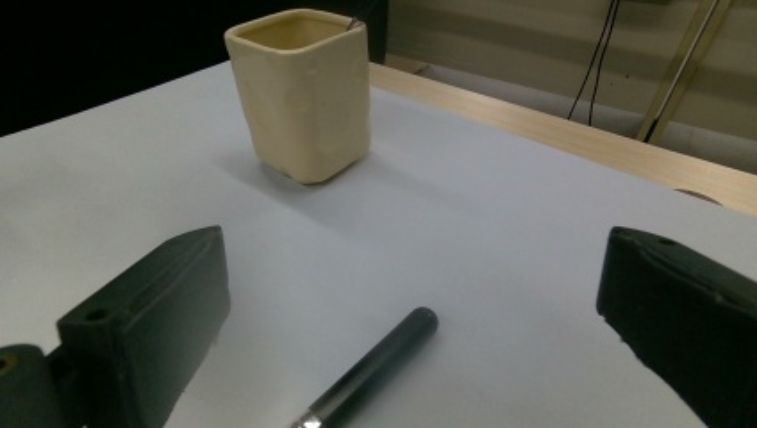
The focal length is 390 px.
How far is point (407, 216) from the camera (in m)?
0.281
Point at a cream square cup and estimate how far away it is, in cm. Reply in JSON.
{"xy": [299, 57], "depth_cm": 23.9}
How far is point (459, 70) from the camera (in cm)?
151.5
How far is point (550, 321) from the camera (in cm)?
21.3
